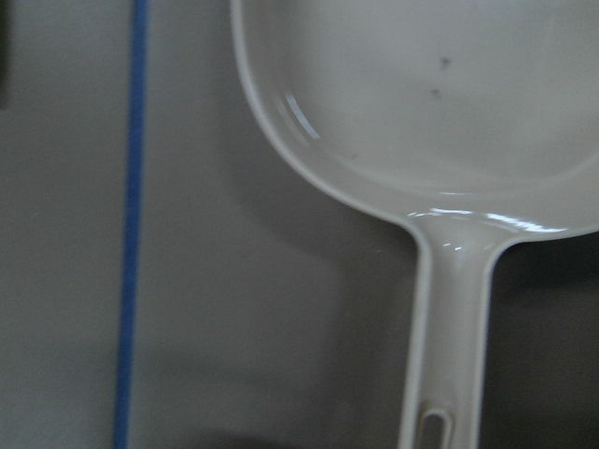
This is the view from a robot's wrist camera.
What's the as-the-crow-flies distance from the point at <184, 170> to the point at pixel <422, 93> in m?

0.137 m

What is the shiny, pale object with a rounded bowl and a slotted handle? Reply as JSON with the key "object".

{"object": "a spoon-shaped utensil, such as a spoon rest or ladle"}

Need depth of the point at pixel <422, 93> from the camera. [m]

0.233 m

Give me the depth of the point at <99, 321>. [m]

0.261 m

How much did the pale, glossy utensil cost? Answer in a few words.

Can't tell from the photo.

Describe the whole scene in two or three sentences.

A glossy, pale spoon-shaped item with a wide, shallow bowl and a handle with a slot in it lies on a grey surface. A blue stripe runs up the left side of the view. The image is dim and somewhat blurry.

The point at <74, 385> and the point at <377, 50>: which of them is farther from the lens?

the point at <74, 385>

